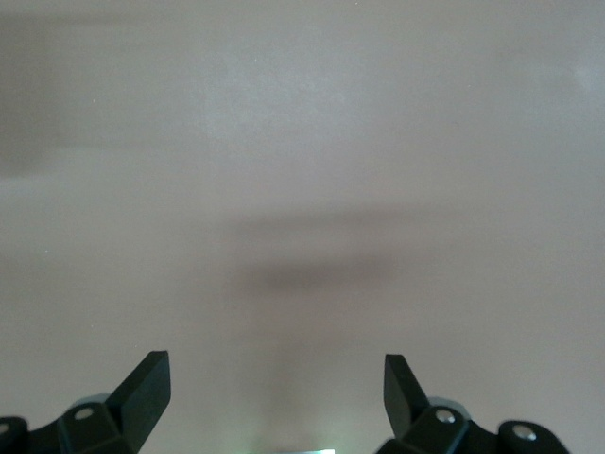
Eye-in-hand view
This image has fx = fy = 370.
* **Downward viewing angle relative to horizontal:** 78°
